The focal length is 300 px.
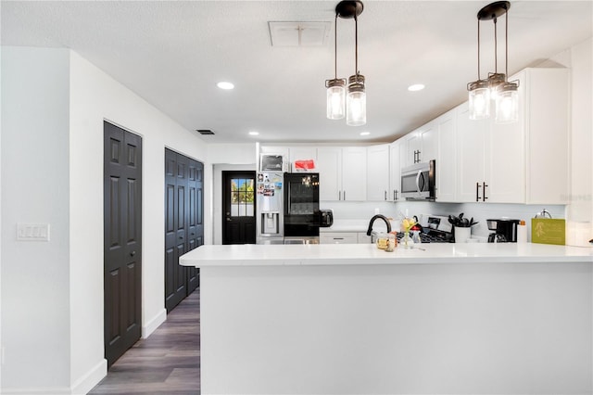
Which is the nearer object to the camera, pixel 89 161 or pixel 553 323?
pixel 553 323

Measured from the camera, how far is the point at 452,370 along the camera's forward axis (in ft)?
5.74

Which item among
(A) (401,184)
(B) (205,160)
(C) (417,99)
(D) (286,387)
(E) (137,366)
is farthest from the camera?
(B) (205,160)

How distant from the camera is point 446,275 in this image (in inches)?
69.1

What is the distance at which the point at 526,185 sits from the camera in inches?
82.2

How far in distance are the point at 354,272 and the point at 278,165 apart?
3162mm

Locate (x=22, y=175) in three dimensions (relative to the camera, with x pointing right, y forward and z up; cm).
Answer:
(-183, 198, 15)

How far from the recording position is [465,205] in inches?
139

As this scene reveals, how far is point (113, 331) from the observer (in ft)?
8.20

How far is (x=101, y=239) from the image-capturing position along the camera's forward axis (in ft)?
7.58

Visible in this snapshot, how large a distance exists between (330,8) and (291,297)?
5.26ft

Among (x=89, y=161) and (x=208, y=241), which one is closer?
(x=89, y=161)

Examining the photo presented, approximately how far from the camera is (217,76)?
7.93 ft

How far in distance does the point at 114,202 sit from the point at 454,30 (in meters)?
2.77

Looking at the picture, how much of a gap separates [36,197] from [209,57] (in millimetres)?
1499

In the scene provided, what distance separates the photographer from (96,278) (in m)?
2.26

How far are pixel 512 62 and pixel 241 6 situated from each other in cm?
198

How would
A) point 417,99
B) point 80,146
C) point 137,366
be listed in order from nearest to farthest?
1. point 80,146
2. point 137,366
3. point 417,99

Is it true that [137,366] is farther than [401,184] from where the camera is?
No

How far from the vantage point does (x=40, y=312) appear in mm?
1985

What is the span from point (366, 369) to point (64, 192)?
2.24m

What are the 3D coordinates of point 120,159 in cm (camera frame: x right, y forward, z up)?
(-154, 260, 33)

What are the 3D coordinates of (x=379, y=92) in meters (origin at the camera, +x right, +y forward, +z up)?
(0.77, 2.76, 0.98)
